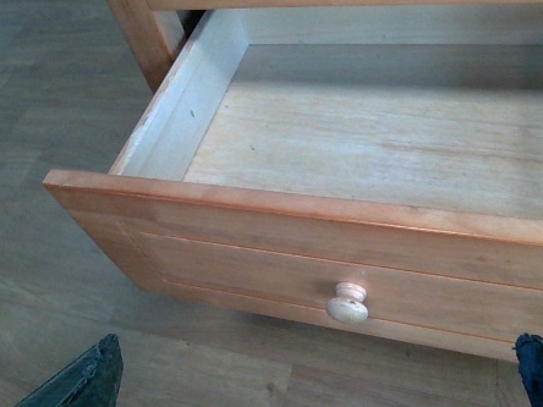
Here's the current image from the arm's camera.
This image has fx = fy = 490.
Input: Give the depth of the top drawer at (407, 147) relative to the camera. (in centimetres) Just the number.
Output: 39.2
Input: Where along the depth axis is the surface at (454, 78), counting from the camera (centimetres)? Just the number.
Output: 42.7
Input: Taking depth into account, what's the distance between the surface at (461, 402) and the top drawer at (407, 147) (centimetres)? Just the number.
Output: 33.1
